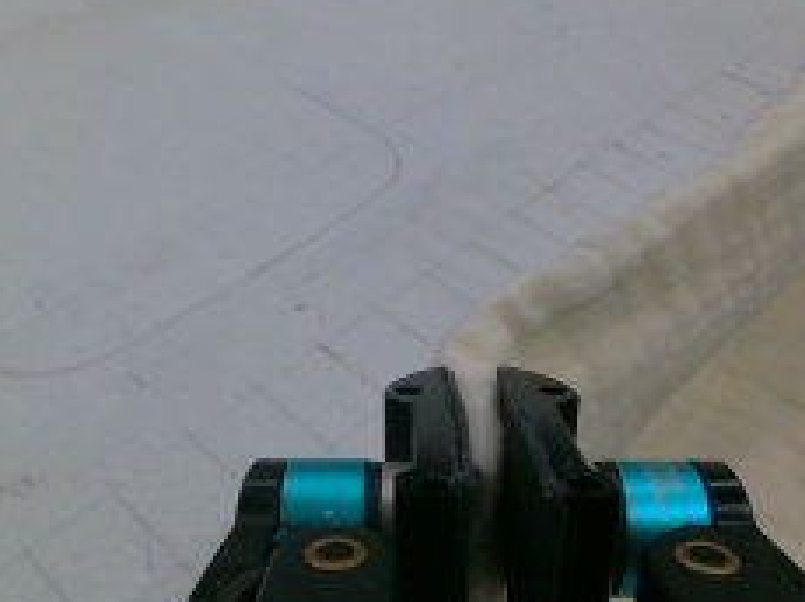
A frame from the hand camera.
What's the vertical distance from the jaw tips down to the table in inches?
1.7
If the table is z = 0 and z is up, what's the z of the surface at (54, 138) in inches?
0.0
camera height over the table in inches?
5.3
